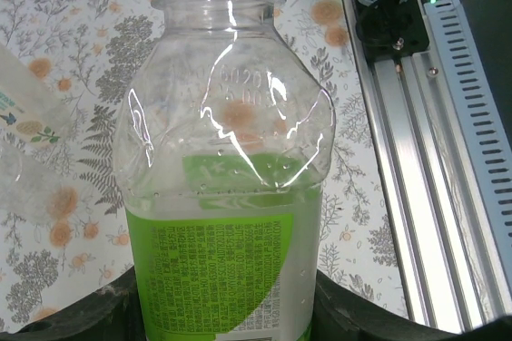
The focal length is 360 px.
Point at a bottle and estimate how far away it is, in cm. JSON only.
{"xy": [223, 139], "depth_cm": 7.7}
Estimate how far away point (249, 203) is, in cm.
7.7
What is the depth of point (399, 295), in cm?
34.3
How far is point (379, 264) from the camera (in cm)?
35.4
